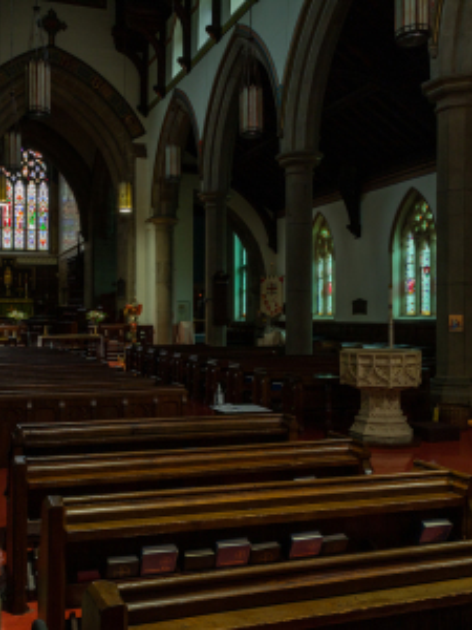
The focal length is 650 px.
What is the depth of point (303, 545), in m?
2.574
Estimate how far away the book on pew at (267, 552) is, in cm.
257.2
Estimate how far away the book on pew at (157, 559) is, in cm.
240.0
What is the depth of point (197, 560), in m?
2.467
